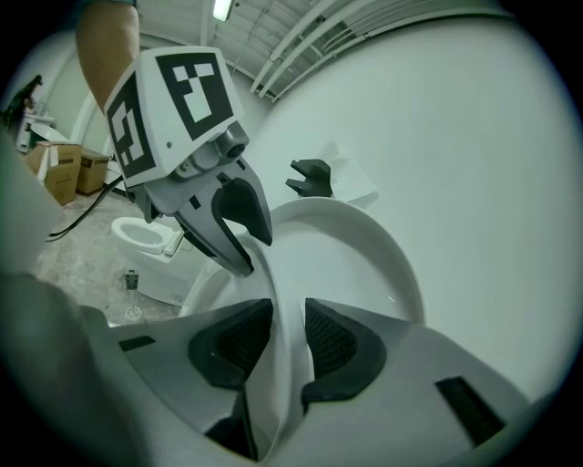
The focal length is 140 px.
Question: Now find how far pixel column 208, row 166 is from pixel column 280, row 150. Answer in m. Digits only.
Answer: 0.921

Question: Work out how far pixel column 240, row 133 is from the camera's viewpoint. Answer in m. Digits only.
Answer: 0.097

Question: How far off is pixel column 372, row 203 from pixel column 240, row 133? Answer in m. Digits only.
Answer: 0.303

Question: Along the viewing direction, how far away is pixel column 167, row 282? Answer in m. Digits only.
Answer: 0.681

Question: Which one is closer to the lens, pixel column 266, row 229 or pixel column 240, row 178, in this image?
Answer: pixel column 240, row 178

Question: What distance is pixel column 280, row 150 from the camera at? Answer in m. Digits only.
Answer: 0.857

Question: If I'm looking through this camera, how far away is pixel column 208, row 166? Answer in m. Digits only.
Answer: 0.088

